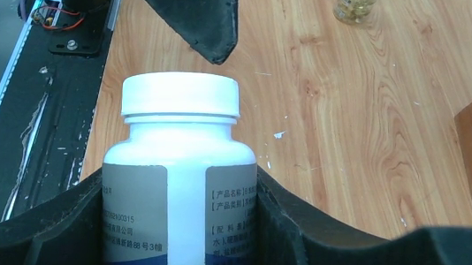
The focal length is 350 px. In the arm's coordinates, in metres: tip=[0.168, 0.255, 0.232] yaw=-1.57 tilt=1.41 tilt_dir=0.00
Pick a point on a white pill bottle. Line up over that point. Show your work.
White pill bottle: at (178, 231)
Spot straight below the gripper: (183, 169)
Offset right in the picture ≈ -0.001 m
Offset up in the picture ≈ -0.038 m
Picture right, in the arm's axes = (cos(yaw), sin(yaw)) = (cos(-1.57), sin(-1.57)) = (0.001, -1.000)
Picture up, in the arm's axes = (-sin(yaw), cos(yaw)) = (1.000, 0.001)
Move = offset right × picture right + offset up × picture up = -0.001 × (0.001, -1.000) + (-0.038) × (1.000, 0.001) = (-0.038, 0.001) m
Goal = tip + move = (0.168, 0.255) + (-0.038, 0.001) = (0.130, 0.256) m
Length of the move = √((-0.038)² + 0.001²) = 0.038 m
Lined up to begin with (within 0.02 m)? 0.038 ≥ 0.02, so no
